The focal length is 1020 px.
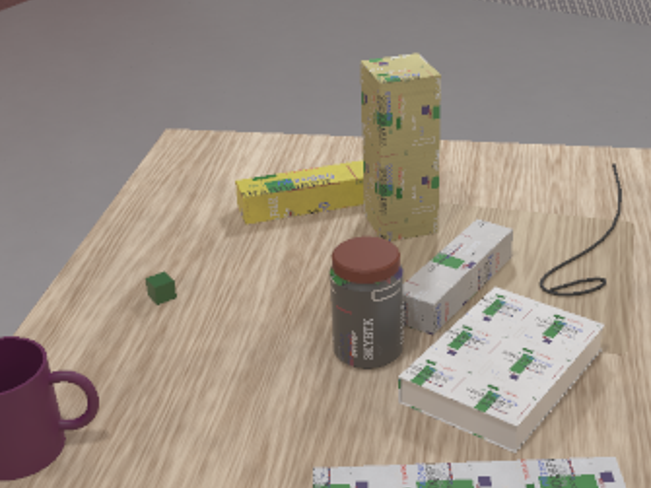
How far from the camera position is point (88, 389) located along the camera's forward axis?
33.96 inches

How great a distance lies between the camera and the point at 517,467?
0.804 meters

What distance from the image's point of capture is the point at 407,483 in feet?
2.608

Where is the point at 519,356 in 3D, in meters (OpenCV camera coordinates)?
(0.178, 0.103, 0.924)

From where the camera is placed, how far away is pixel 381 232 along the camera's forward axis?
1.161 meters

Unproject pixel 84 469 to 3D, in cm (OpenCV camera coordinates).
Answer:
(-20.4, 19.1, 86.9)

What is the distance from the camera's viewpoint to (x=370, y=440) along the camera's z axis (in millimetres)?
882

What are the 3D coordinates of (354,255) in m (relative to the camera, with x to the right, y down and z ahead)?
(0.027, 0.011, 0.931)

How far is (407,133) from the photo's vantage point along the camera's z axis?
1105 mm

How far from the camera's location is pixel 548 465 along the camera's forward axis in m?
0.804

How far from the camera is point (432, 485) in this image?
0.792 meters

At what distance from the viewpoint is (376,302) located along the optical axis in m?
0.923
